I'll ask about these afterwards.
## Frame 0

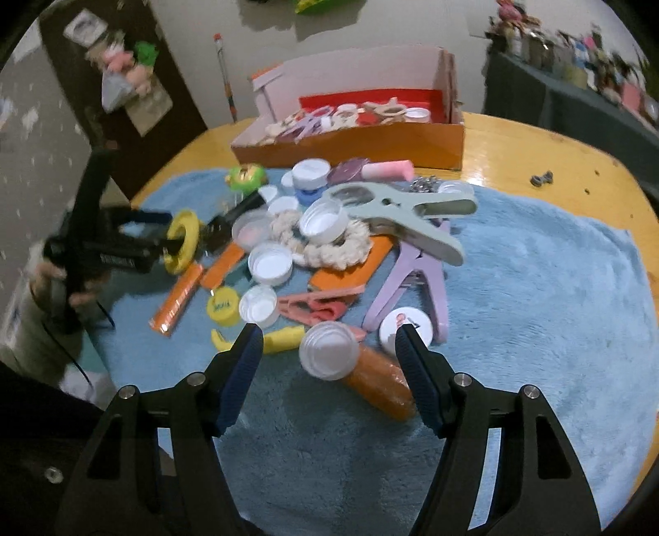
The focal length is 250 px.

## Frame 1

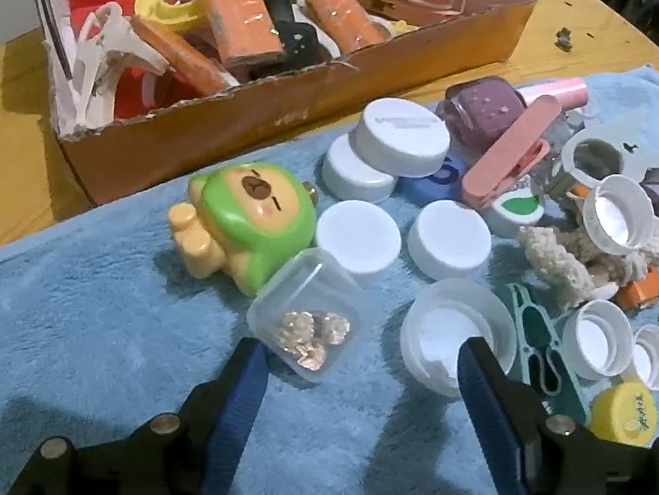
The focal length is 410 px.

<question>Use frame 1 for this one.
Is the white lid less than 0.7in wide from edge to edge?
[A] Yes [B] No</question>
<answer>B</answer>
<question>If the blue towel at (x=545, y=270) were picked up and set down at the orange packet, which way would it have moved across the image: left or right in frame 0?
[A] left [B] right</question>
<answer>A</answer>
